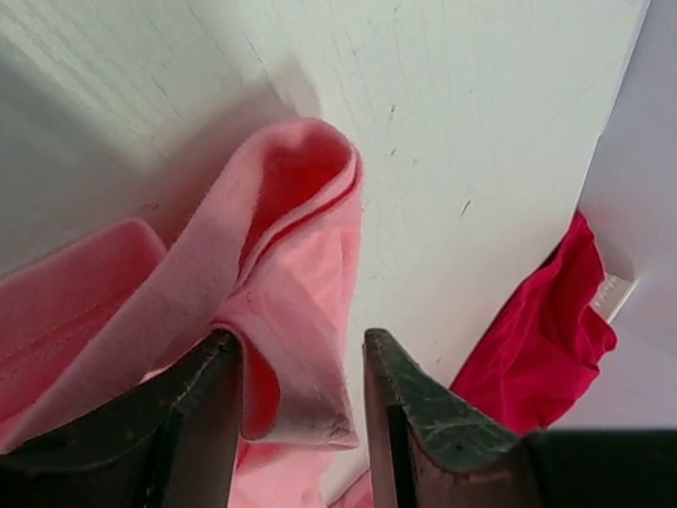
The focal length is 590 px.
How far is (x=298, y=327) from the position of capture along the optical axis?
0.518 feet

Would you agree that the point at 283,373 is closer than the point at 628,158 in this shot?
Yes

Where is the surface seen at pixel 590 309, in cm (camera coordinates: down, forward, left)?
(6.1, 64.5, -27.6)

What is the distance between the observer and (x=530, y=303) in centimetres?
61.4

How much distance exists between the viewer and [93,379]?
116mm

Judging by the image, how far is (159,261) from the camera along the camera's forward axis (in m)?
0.126

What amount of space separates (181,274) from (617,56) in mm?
348

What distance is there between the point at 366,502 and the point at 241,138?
0.417 metres

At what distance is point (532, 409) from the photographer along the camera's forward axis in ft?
2.024

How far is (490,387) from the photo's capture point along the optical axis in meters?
0.586

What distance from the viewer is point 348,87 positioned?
0.506 ft

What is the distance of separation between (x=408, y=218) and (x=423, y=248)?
1.58 inches

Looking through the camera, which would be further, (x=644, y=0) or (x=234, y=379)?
(x=644, y=0)

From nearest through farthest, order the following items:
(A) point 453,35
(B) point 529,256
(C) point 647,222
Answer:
1. (A) point 453,35
2. (B) point 529,256
3. (C) point 647,222

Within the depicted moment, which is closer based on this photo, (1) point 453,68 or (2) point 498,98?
(1) point 453,68

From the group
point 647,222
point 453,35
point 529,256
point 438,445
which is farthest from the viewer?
point 647,222

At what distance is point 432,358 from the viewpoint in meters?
0.442

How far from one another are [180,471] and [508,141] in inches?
9.73

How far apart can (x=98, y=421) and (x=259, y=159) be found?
6.8 centimetres

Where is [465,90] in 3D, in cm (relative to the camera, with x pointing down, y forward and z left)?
(-5.9, 21.5, -4.6)

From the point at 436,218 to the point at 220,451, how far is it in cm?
17.6

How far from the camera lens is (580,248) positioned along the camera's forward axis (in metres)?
0.664

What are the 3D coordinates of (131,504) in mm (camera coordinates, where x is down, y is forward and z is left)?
(29, 66, 24)
